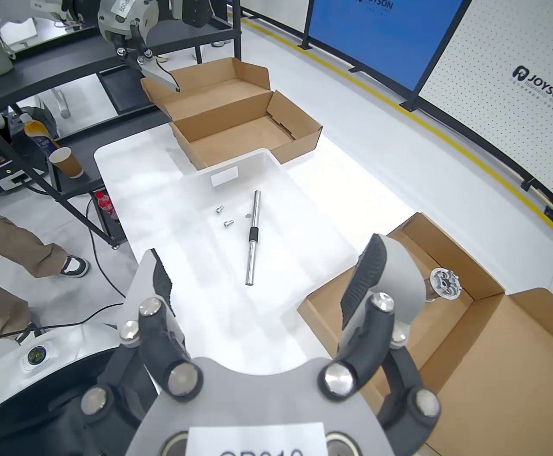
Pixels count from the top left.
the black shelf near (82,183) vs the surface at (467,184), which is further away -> The surface at (467,184)
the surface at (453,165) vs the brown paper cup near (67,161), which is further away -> The surface at (453,165)
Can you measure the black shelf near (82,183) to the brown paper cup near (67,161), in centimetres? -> Approximately 8.6 centimetres
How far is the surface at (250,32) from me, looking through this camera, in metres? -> Approximately 2.365 metres
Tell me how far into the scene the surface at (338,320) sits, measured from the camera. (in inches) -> Approximately 14.5 inches
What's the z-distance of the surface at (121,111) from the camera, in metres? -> Approximately 1.040 metres
